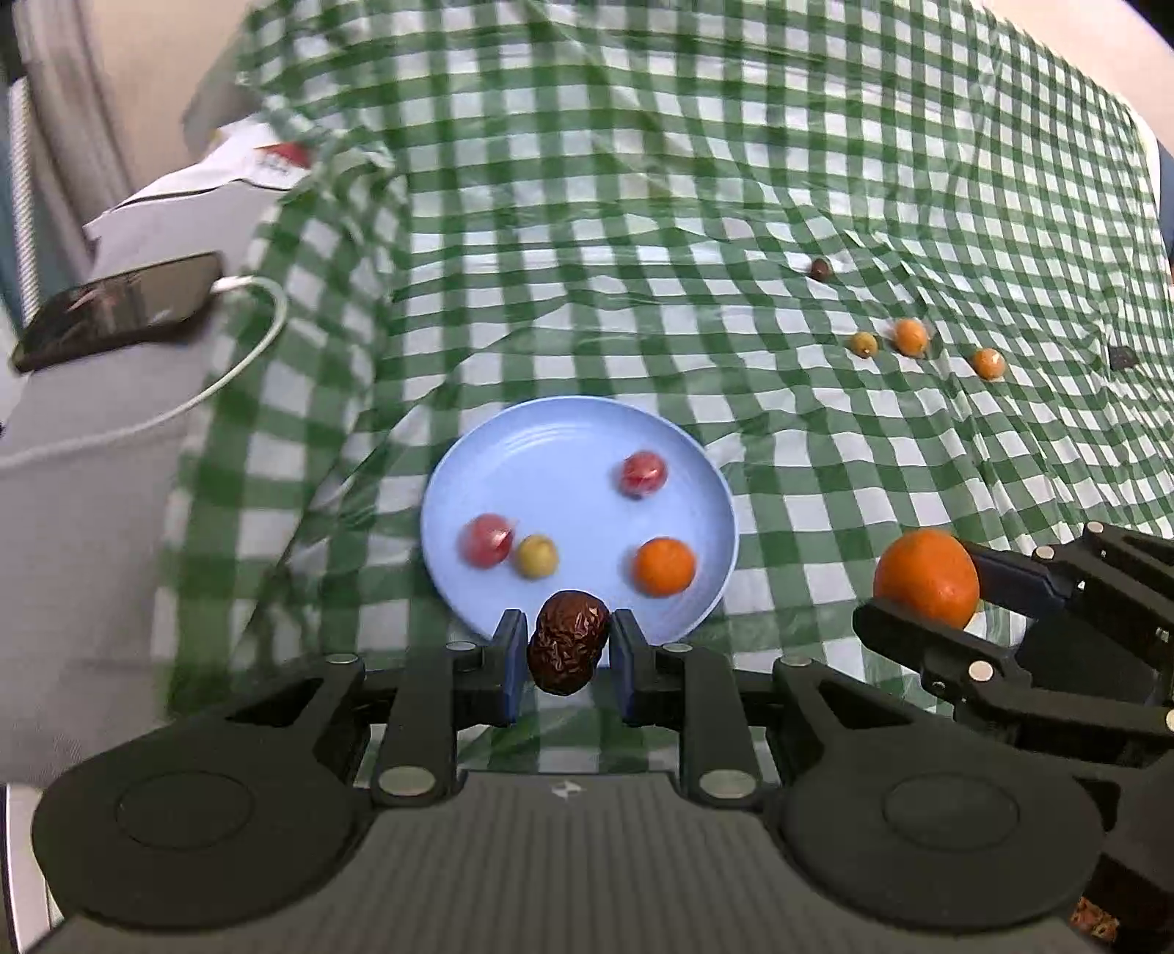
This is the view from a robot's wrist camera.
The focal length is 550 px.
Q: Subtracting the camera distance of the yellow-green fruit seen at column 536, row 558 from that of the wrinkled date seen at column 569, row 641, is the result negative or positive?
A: Negative
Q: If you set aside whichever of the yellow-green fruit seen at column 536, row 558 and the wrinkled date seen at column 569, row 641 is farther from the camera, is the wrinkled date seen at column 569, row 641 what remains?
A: Yes
